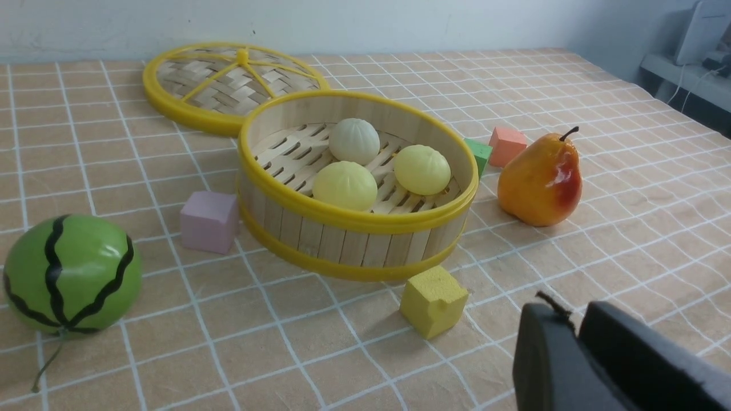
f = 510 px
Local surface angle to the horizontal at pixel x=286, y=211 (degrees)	87 degrees
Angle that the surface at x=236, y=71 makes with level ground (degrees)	10 degrees
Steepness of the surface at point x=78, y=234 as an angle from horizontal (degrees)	13 degrees
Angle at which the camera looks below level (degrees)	35 degrees
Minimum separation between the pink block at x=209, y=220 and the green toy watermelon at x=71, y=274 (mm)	69 mm
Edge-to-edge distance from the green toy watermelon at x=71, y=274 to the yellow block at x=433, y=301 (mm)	183 mm
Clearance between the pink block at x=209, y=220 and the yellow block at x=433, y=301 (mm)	141 mm
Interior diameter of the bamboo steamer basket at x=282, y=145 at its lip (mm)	209 mm
